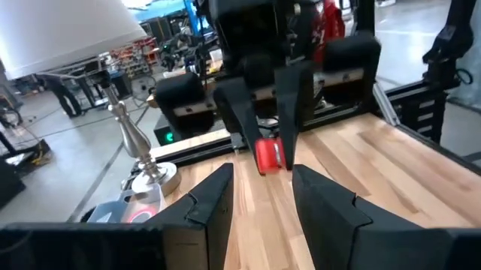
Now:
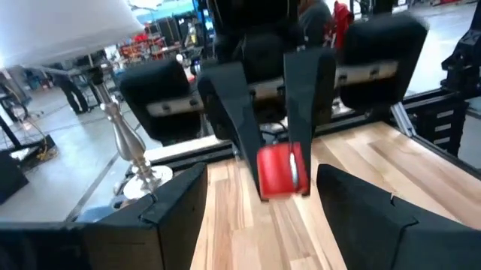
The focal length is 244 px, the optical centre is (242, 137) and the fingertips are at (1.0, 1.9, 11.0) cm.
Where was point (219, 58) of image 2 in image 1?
[226, 72]
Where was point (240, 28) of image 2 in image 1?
[241, 46]
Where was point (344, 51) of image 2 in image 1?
[322, 61]
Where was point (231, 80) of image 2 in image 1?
[237, 90]
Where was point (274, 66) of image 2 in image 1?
[268, 75]
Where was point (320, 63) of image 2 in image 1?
[301, 76]
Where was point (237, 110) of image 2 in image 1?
[241, 112]
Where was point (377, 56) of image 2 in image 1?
[347, 65]
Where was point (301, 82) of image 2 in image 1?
[287, 90]
